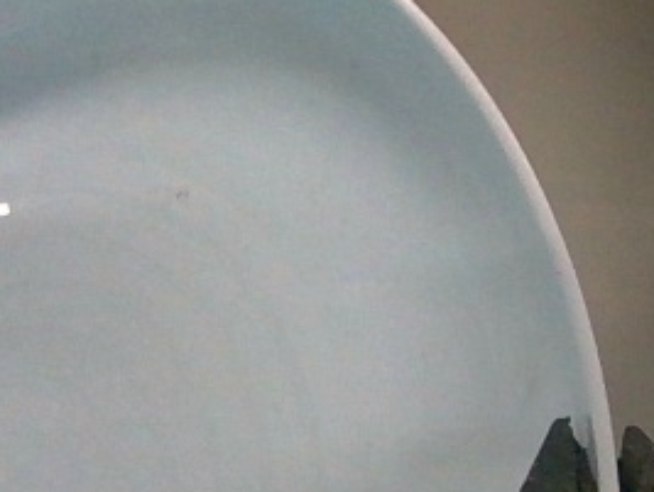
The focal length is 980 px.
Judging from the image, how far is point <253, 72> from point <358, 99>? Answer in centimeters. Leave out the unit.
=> 2.0
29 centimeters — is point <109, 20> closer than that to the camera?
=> Yes.
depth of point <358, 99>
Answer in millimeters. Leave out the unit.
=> 131
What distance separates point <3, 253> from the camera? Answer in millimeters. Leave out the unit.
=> 161
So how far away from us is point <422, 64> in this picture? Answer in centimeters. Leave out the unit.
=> 11.6
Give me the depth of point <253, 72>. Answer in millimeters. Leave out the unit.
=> 143
